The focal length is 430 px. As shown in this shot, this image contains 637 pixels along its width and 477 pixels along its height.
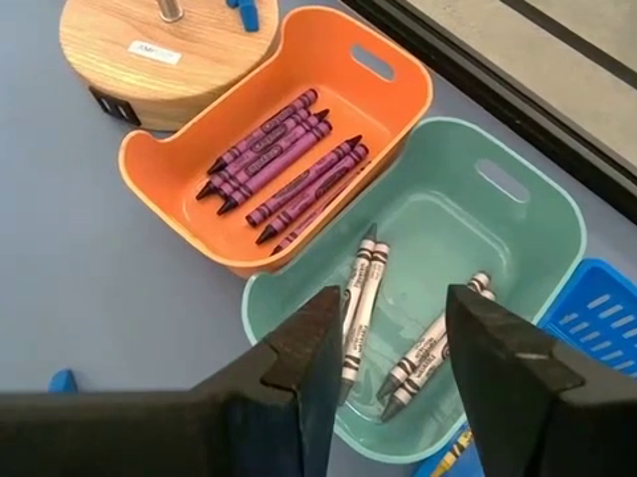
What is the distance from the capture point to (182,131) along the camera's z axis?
9.65 inches

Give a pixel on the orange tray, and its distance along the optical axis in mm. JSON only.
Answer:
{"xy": [389, 66], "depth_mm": 250}

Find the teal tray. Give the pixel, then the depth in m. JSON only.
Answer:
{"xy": [555, 199], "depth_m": 0.207}

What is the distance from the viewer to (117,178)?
27.9 centimetres

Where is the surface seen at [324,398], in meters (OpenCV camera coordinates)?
(0.001, 0.029, 0.080)

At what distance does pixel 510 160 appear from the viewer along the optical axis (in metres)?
0.215

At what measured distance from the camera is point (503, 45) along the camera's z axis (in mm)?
1380

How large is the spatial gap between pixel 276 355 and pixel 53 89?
1.044 ft

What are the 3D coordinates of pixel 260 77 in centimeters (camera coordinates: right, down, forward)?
(-3.5, -9.8, 26.6)

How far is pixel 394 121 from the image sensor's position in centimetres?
27.2

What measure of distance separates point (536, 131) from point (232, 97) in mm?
199

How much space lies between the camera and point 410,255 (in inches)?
9.92

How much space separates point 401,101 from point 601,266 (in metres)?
0.143

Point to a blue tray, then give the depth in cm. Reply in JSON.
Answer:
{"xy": [621, 333], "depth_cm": 20.2}

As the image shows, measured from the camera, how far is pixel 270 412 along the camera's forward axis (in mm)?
51

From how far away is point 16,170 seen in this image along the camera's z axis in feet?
0.926

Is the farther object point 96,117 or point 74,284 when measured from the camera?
point 96,117

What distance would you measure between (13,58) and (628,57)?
1.685m

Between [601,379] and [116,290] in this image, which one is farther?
[116,290]
